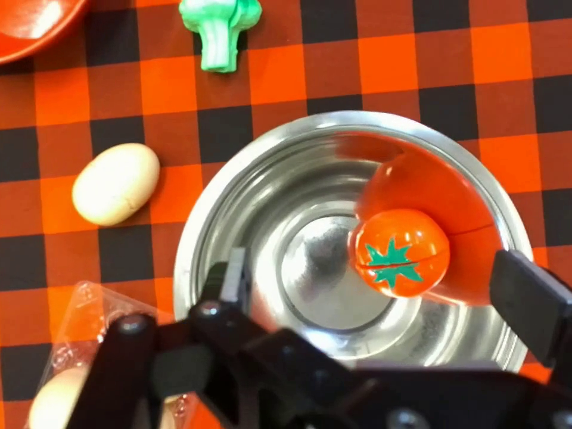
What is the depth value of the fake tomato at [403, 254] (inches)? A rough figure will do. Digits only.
11
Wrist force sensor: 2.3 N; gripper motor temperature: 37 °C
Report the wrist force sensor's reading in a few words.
2.3 N
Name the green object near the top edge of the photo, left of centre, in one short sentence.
It is a toy piece of broccoli.
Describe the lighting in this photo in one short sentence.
The scene is brightly lit, with shiny highlights on the metal.
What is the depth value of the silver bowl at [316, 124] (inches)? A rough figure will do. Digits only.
10
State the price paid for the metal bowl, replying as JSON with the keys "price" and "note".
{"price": null, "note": "The price can't be told from the photo."}
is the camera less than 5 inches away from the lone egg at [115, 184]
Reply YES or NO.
NO
